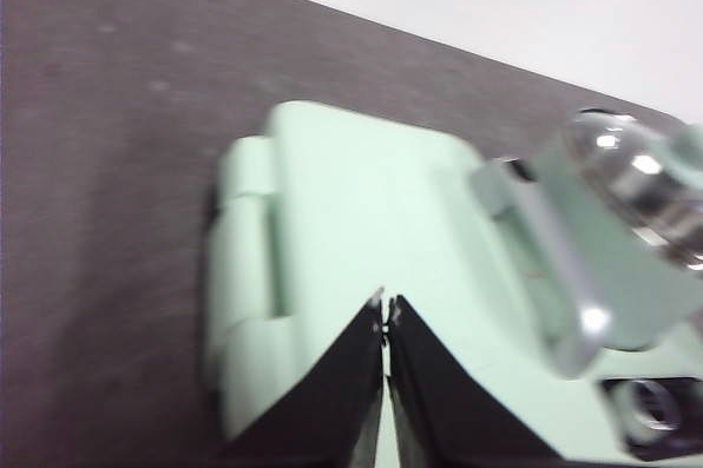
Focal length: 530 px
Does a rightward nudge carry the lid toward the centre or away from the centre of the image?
away from the centre

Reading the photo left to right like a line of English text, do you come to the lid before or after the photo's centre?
after

